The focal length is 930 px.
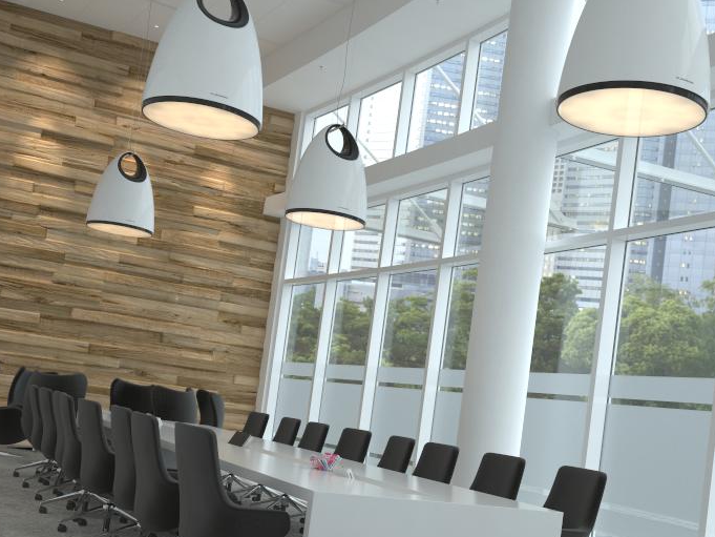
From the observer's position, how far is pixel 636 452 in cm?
842

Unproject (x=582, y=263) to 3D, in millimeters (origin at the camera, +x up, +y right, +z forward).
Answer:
(49, 2333, 9716)

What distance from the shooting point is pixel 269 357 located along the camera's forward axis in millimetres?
15871

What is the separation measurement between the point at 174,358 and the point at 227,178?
321cm

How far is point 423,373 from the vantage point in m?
12.1

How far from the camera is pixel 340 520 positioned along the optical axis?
4386mm

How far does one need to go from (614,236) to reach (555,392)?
175 cm

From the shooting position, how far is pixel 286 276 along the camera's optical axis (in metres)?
16.1

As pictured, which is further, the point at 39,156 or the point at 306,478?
the point at 39,156

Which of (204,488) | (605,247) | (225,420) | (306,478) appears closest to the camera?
(204,488)

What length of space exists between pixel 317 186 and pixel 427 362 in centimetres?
320

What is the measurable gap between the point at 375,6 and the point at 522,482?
652 cm

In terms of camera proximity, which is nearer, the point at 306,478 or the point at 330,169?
the point at 306,478

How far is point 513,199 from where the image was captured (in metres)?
9.62

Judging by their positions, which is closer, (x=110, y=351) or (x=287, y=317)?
(x=110, y=351)

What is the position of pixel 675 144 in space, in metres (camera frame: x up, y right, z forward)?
(1.14, 2.96, 8.81)

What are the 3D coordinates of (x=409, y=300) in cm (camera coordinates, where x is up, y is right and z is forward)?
(-44, 72, 1278)

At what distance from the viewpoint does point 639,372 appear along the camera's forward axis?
28.2 ft

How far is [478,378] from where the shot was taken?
30.9ft

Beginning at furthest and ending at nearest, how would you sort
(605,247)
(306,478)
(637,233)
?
(605,247) > (637,233) > (306,478)

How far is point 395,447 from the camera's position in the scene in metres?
7.86

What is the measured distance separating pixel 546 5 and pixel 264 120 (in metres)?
7.48

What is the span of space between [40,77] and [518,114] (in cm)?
856
